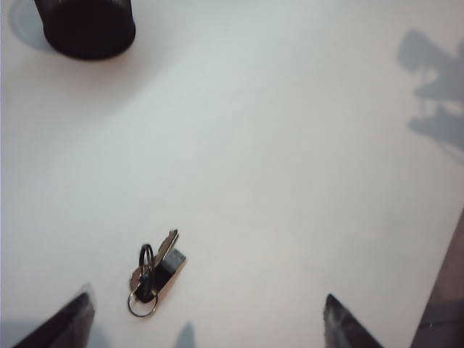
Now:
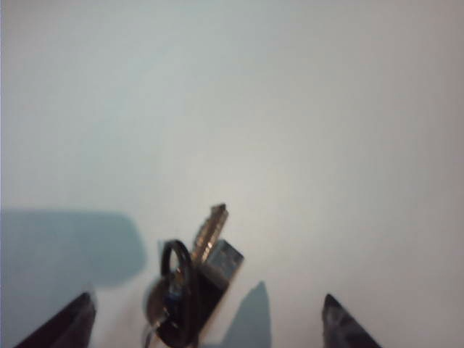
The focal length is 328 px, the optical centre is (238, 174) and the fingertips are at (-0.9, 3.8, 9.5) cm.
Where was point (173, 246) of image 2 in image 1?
[146, 249]
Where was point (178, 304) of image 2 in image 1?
[147, 280]
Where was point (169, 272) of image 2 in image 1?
[143, 264]
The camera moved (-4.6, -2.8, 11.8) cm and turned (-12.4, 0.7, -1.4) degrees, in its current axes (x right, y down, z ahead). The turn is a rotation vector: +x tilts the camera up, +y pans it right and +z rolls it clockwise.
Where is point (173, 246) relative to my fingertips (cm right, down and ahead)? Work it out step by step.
Match in image 1: (146, 249)
Lens distortion: small
Corrected for the turn = (146, 249) rotated by (12.4, -0.7, 1.4) degrees = (143, 175)
Parallax in y = 175 - 246 = -71 px
Pixels from centre = 175 - 174 = 1 px
Depth = (focal length * move down - pixels from centre * move ahead) / parallax = (328 * (-2.8) - 1 * 11.8) / (-71) = (-918.4 - 11.8) / (-71) = -930.2 / (-71) = 13.1 cm
Right of the camera = (x - centre x) * depth / focal length = (173 - 238) * 13.1 / 328 = -2.6 cm
Down from the camera = (y - centre y) * depth / focal length = (246 - 174) * 13.1 / 328 = 2.9 cm
Offset = (right, down, depth) - fingertips = (-2.6, 2.9, 13.1) - (-0.9, 3.8, 9.5) = (-1.7, -0.9, 3.6) cm
Between the fingers? no
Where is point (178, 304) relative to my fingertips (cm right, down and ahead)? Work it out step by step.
Match in image 1: (147, 280)
Lens distortion: small
Corrected for the turn = (147, 280) rotated by (12.4, -0.7, 1.4) degrees = (145, 204)
Parallax in y = 204 - 304 = -100 px
Pixels from centre = 204 - 174 = 30 px
Depth = (focal length * move down - pixels from centre * move ahead) / parallax = (328 * (-2.8) - 30 * 11.8) / (-100) = (-918.4 - 354) / (-100) = -1272.4 / (-100) = 12.7 cm
Right of the camera = (x - centre x) * depth / focal length = (178 - 238) * 12.7 / 328 = -2.3 cm
Down from the camera = (y - centre y) * depth / focal length = (304 - 174) * 12.7 / 328 = 5.0 cm
Offset = (right, down, depth) - fingertips = (-2.3, 5.0, 12.7) - (-0.9, 3.8, 9.5) = (-1.4, 1.2, 3.2) cm
Between the fingers? no
